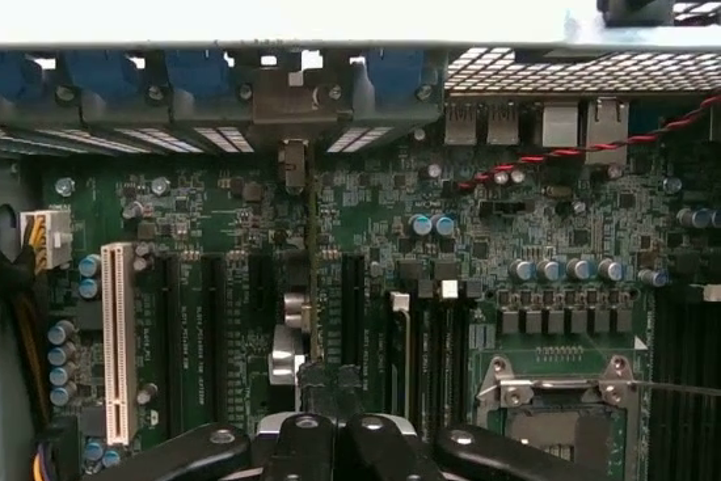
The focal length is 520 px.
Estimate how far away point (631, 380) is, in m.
0.231
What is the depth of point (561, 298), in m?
0.231
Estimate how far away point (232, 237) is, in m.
0.228
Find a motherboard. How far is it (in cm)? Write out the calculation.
Position in the image: (483, 299)
Edges: (50, 283), (654, 296)
Apparent span = sqrt((654 - 50)**2 + (296 - 283)**2) = 604 px
True span ~ 27.3 cm
Distance from the camera = focal length * true span / apparent span = 520 * 27.3 / 604 = 23.5 cm
